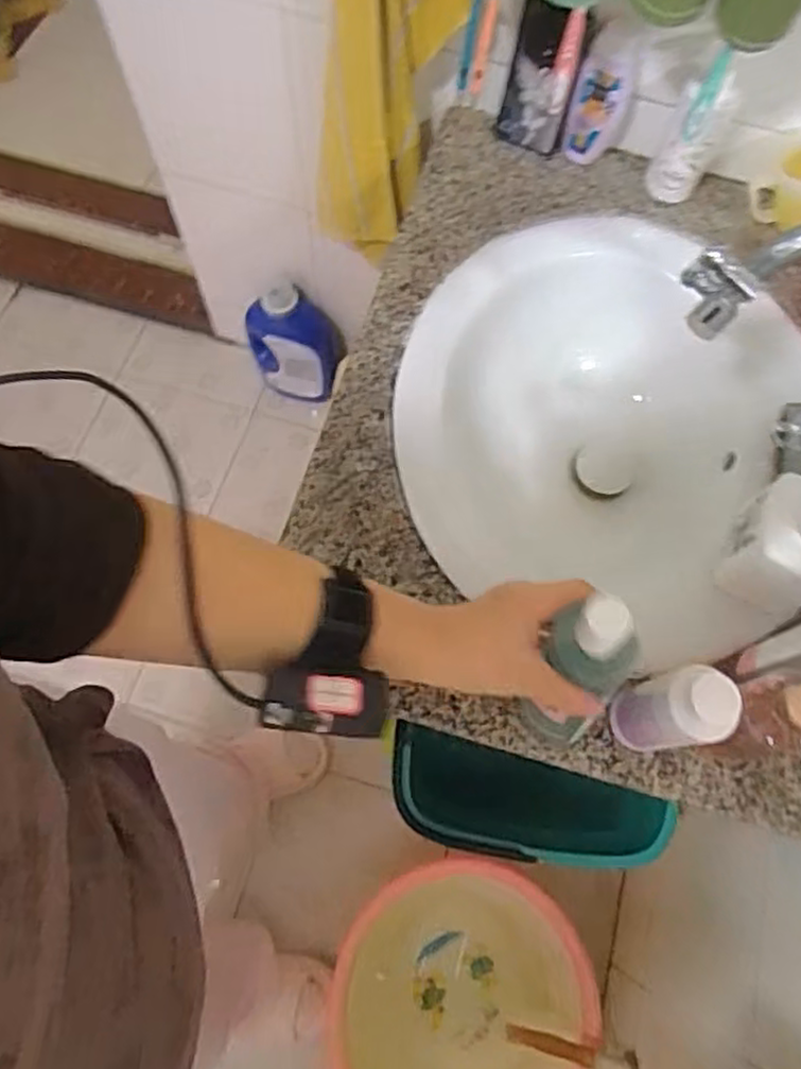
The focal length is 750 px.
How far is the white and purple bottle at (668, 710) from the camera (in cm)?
56.0
